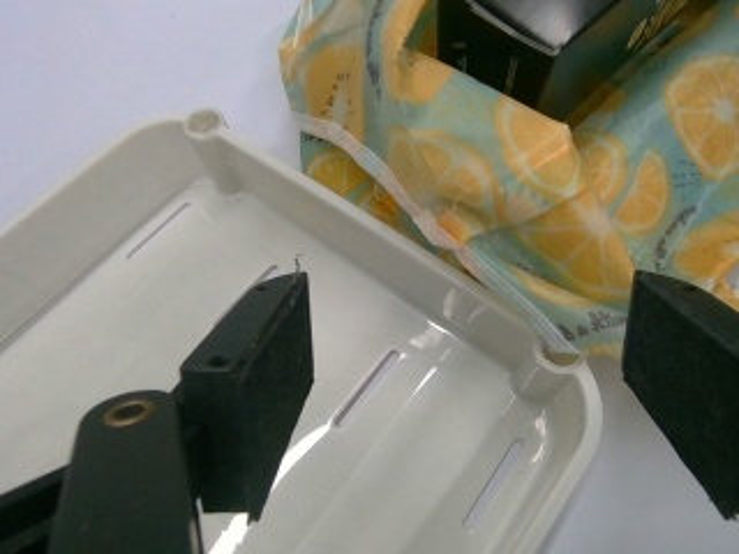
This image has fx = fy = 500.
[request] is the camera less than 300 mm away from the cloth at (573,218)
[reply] yep
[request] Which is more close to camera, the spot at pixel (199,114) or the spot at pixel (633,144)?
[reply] the spot at pixel (633,144)
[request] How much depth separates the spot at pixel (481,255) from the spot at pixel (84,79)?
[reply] roughly 136 mm
